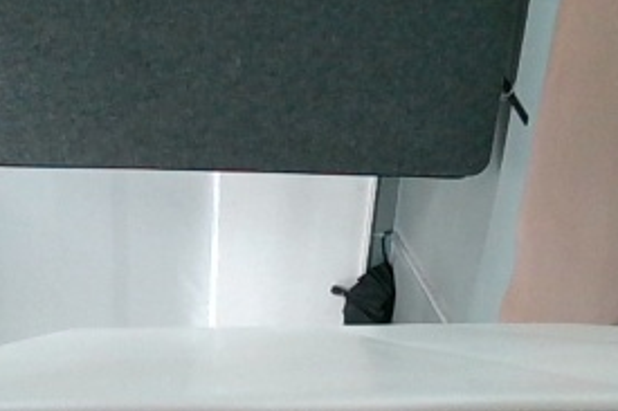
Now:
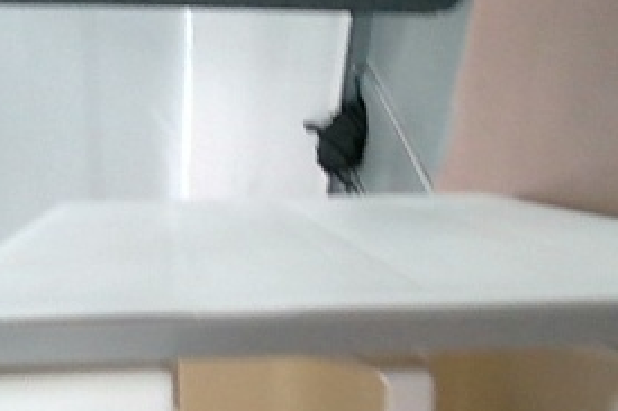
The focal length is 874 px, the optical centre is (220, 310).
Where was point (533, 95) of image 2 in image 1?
out of view
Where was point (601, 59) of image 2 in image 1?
out of view
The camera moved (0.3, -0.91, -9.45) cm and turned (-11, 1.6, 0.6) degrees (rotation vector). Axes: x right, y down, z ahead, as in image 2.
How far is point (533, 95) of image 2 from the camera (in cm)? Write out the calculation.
Match in image 1: out of view, so can't triangulate
Estimated depth ≈ 52.2 cm
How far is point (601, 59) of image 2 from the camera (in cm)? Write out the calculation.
Match in image 1: out of view, so can't triangulate
Estimated depth ≈ 44.3 cm
